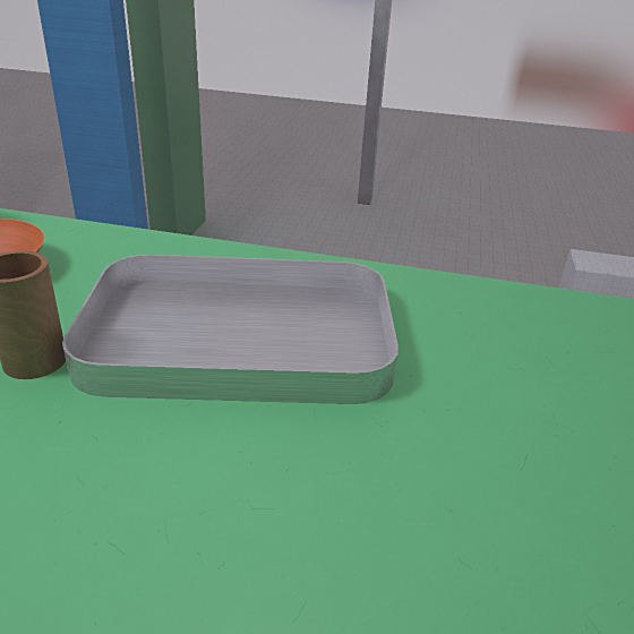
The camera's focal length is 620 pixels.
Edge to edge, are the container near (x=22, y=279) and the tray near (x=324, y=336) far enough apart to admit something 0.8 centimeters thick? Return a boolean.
false
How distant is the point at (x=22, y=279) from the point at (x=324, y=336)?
22.8 centimeters
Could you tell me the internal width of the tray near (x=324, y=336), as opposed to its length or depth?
16.2 centimeters
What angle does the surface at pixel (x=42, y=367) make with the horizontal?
89°
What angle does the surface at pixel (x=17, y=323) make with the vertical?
0°
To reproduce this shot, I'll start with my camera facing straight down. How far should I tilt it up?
57°
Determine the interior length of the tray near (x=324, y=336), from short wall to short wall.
23.9 centimeters
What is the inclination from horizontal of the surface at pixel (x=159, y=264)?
90°
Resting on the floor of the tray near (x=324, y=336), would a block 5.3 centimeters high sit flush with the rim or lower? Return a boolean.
false
